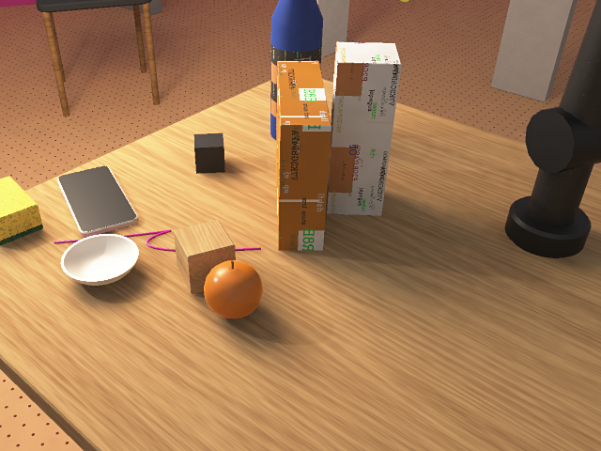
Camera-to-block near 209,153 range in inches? The camera is 35.2 inches from the block near 209,153.
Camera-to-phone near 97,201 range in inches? The camera is 32.6 inches from the phone near 97,201.
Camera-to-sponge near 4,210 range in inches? The camera is 29.6 inches from the sponge near 4,210.
